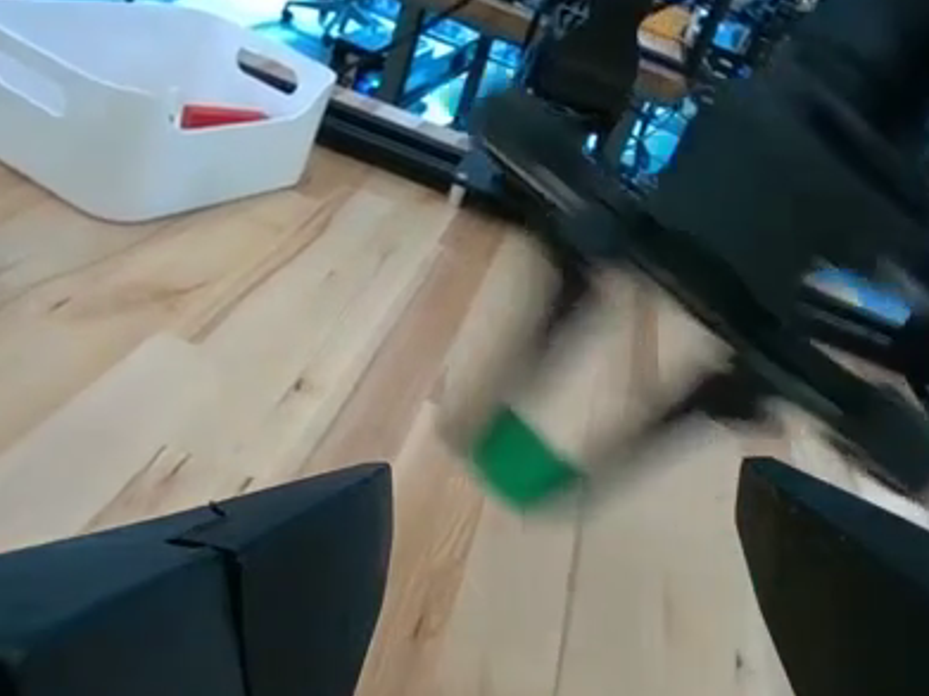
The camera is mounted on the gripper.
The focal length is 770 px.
Distance the end effector must still advance to draw even with the small green block at pixel column 526, row 471? Roughly is fine. -> About 12cm
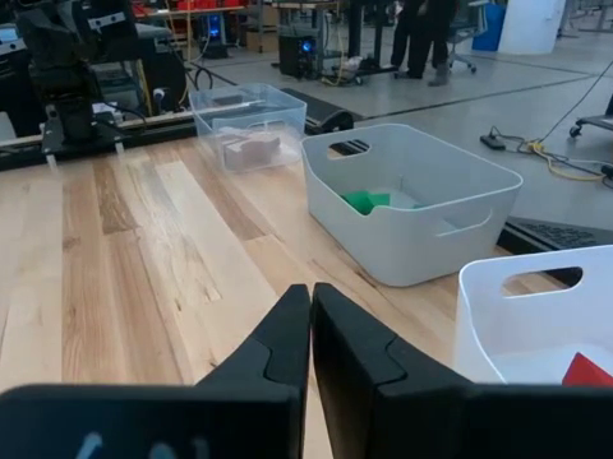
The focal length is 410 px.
Distance the end effector must still advance to draw even with the red block at pixel column 588, row 375? Roughly is fine. -> About 9cm
